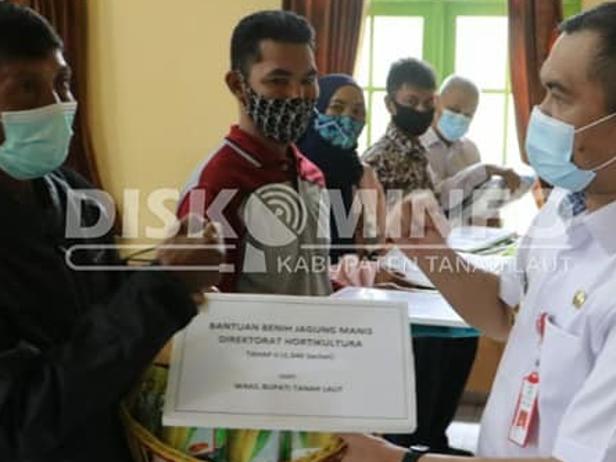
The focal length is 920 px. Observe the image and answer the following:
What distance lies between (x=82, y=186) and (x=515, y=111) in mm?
4141

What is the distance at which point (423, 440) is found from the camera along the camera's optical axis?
347 centimetres

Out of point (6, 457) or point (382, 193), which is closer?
point (6, 457)

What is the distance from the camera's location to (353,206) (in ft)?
10.3

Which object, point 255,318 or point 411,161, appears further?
point 411,161

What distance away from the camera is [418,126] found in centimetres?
380

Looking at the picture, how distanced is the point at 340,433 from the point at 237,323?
21 cm

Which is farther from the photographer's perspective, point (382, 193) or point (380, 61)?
point (380, 61)

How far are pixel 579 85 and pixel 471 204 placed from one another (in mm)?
3411

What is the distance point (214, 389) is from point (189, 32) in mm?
4946

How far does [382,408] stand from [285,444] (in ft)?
0.46

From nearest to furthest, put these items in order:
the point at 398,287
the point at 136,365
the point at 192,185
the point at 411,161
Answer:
the point at 136,365, the point at 192,185, the point at 398,287, the point at 411,161

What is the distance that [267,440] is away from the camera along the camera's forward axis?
1.26 m

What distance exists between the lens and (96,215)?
1.58 m

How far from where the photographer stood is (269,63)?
2152 millimetres

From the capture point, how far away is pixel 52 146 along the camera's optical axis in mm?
1326

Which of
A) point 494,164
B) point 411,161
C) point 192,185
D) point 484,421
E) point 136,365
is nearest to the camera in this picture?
point 136,365

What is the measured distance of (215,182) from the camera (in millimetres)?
2066

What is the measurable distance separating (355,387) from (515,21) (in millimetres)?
4475

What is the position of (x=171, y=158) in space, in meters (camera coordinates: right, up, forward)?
(-0.90, 0.48, 6.04)

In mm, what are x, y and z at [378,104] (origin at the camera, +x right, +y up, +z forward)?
(447, 806, 5845)

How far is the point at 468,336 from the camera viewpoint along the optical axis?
135 inches

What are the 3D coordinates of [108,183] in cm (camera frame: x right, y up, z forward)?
(-133, 32, 616)
